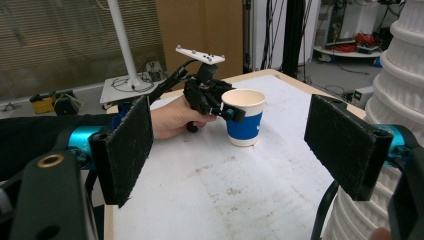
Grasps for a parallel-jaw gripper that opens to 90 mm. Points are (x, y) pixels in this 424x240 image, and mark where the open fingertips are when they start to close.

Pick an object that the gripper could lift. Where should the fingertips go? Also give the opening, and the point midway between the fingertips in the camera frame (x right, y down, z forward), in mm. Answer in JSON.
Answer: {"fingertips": [[223, 121], [273, 117]], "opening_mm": 90, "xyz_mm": [67, -2, 390]}

